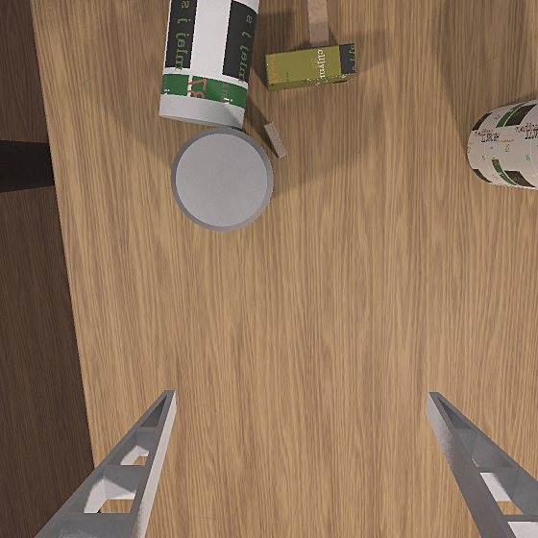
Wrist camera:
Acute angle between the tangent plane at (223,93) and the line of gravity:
58°
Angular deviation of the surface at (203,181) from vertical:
90°
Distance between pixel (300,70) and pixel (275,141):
5.5 centimetres
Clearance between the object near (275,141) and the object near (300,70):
2.7 centimetres
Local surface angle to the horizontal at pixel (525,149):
90°
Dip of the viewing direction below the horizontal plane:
77°
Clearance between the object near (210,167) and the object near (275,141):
0.8 centimetres
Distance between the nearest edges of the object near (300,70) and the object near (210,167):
4.2 centimetres
